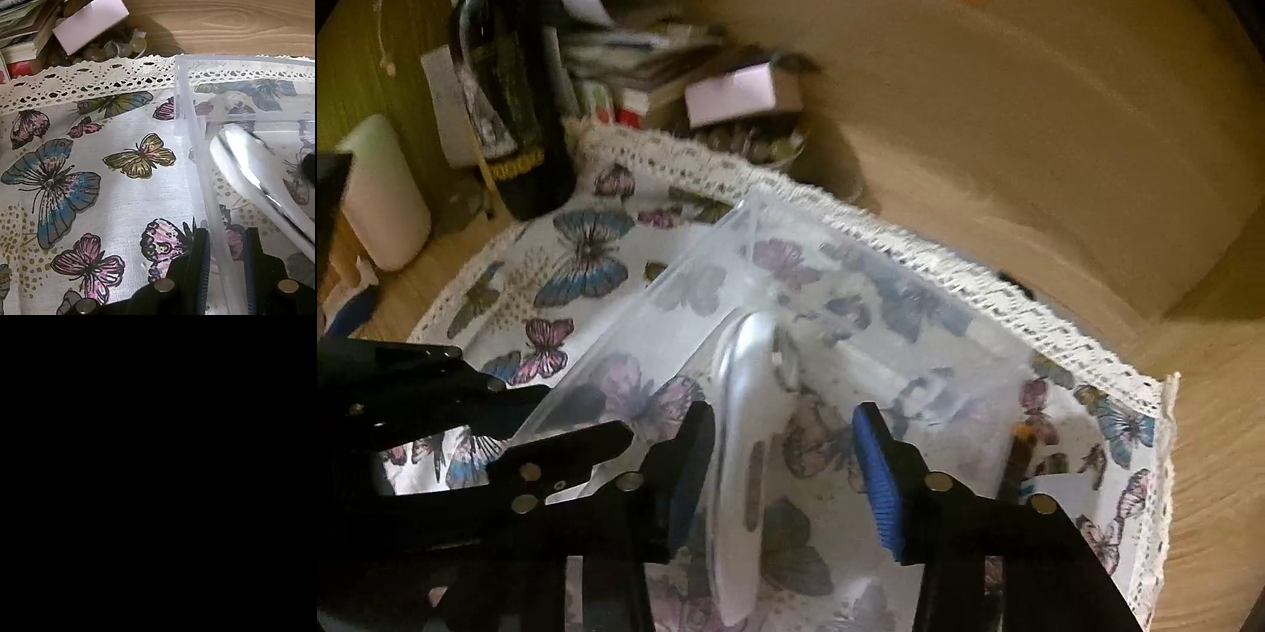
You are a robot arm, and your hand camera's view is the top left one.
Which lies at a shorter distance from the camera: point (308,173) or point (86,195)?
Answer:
point (308,173)
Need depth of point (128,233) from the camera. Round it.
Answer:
17 centimeters
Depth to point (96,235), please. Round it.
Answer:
17 centimeters
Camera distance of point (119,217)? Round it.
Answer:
18 centimeters
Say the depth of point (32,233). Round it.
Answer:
17 centimeters
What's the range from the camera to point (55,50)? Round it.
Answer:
24 centimeters
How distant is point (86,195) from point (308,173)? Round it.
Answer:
15 centimeters
